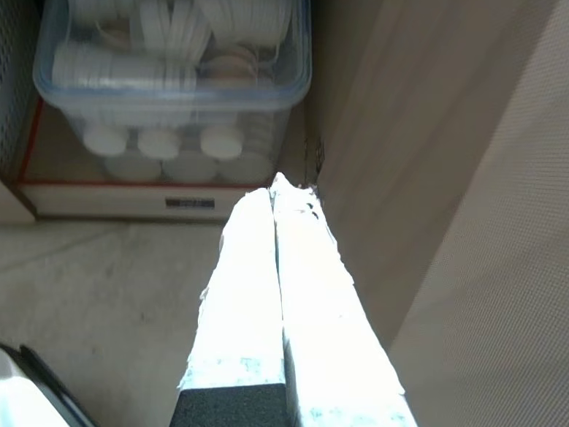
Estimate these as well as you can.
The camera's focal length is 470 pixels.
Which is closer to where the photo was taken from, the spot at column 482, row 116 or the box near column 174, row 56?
The spot at column 482, row 116 sits closer.
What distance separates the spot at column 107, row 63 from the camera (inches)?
The camera is 20.0 in from the spot at column 107, row 63.
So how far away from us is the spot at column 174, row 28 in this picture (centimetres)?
About 54.8 cm.
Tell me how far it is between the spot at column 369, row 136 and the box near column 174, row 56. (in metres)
Around 0.274 m, point to point.
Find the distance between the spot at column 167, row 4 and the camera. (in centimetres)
Its depth is about 55.2 cm.
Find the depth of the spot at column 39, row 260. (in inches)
About 27.9 in.
